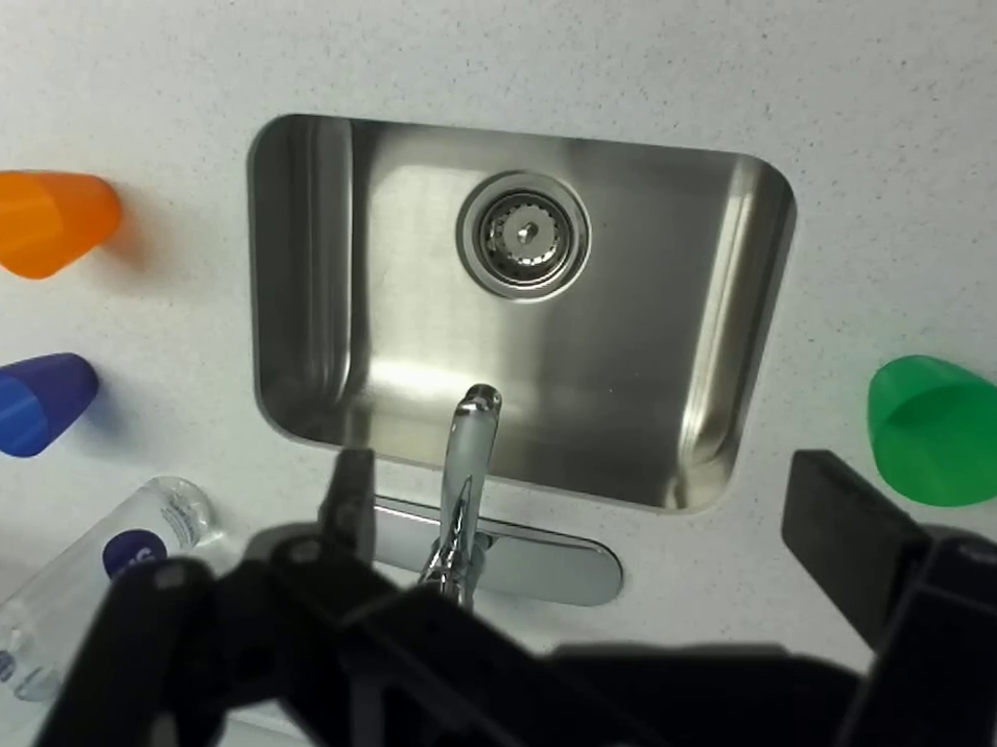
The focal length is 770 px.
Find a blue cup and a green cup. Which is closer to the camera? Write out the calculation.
Blue cup: pixel (32, 403), depth ≈ 60.9 cm
Green cup: pixel (949, 430), depth ≈ 45.8 cm
Comparison: 45.8 < 60.9
Closer to the camera: green cup
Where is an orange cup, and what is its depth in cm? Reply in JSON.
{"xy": [45, 222], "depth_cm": 54.3}
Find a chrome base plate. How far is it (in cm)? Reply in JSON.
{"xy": [552, 569], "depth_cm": 62.8}
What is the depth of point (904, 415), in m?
0.467
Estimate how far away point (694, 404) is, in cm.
68.2
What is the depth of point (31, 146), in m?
0.610
